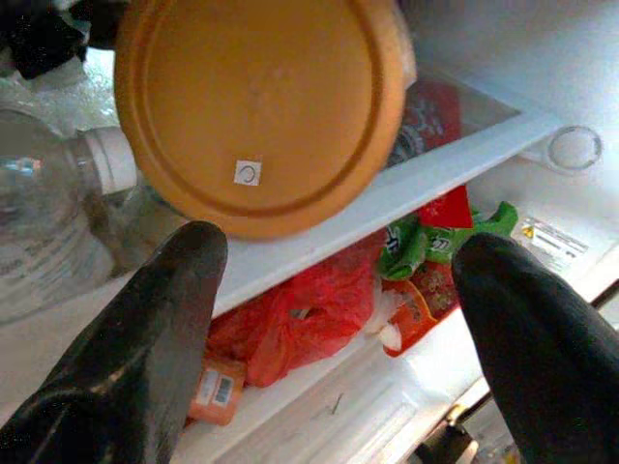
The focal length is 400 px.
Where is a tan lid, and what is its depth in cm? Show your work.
Position in the image: (261, 105)
Edge pixels: (121, 119), (399, 119)
Span in pixels = 399 - 121 = 278 px
True span ~ 11.4 cm
Distance from the camera = focal length * true span / span in pixels = 400 * 11.4 / 278 = 16.4 cm
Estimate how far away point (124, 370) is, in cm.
5.6
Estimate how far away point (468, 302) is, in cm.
9.5
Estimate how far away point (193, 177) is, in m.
0.171
